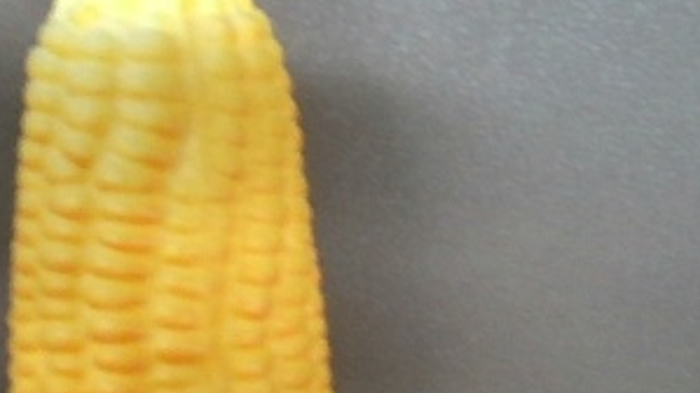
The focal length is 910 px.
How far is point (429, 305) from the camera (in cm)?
15.1
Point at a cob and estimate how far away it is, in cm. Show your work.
Position in the image: (167, 377)
Endpoints: (10, 285), (318, 267)
Apparent size = √((318 − 10)² + (285 − 267)²) = 309 px
Real size ≈ 4.3 cm
Depth = focal length × real size / apparent size = 910 × 4.3 / 309 = 12.7 cm
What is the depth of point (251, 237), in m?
0.120
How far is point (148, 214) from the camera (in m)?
0.116
